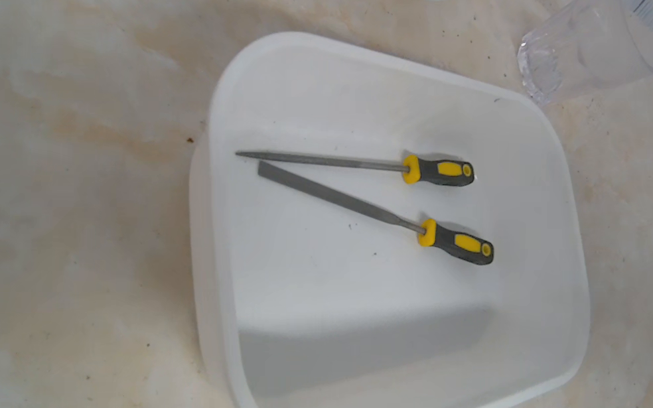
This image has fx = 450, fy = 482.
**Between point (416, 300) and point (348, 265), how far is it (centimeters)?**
5.7 cm or so.

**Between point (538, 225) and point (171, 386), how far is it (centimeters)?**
24.0 cm or so.

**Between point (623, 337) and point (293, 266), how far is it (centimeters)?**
39.1 cm or so.

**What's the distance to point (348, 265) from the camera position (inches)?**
Around 10.1 in.

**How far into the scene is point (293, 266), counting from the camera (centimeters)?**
23.6 cm.

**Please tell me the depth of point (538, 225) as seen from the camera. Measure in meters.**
It's 0.297 m away.

